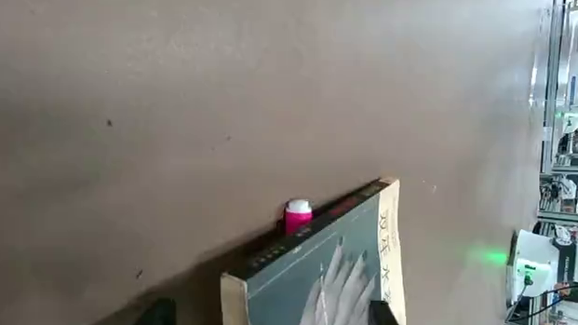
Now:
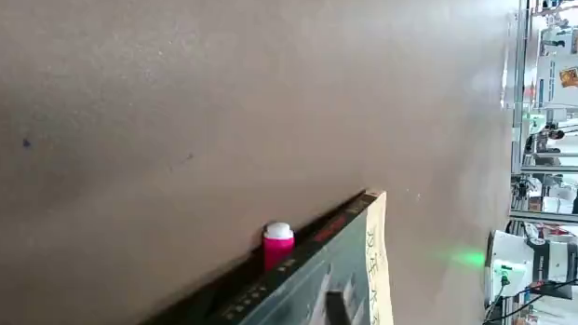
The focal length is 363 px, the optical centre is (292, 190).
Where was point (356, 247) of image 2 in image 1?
[368, 226]
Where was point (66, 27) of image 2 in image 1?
[138, 33]
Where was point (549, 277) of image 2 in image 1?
[575, 279]
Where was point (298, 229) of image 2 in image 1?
[316, 207]
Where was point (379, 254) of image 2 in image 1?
[391, 237]
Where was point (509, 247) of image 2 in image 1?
[534, 246]
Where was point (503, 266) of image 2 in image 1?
[526, 266]
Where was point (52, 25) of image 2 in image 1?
[129, 32]
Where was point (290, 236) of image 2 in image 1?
[309, 211]
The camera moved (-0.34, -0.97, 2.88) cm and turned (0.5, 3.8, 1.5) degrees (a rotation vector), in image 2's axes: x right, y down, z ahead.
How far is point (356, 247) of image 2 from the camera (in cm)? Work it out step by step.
Match in image 1: (368, 226)
Lens distortion: small
With the camera's turn undone = (368, 226) rotated by (-0.5, -3.8, -1.5) degrees = (344, 227)
Parallax in y = 227 - 247 = -20 px
Pixels from centre = 227 - 190 = 37 px
Depth = (focal length * move down - pixels from centre * move ahead) / parallax = (363 * (-0.97) - 37 * 2.88) / (-20) = (-352.11 - 106.56) / (-20) = -458.67 / (-20) = 22.9 cm
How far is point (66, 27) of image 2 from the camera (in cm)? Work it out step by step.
Match in image 1: (138, 33)
Lens distortion: small
With the camera's turn undone = (138, 33) rotated by (-0.5, -3.8, -1.5) degrees = (105, 36)
Parallax in x = 105 - 66 = 39 px
Pixels from centre = 105 - 292 = -187 px
Depth = (focal length * move right - pixels from centre * move ahead) / parallax = (363 * (-0.34) - (-187) * 2.88) / 39 = (-123.42 - (-538.56)) / 39 = 415.14 / 39 = 10.6 cm
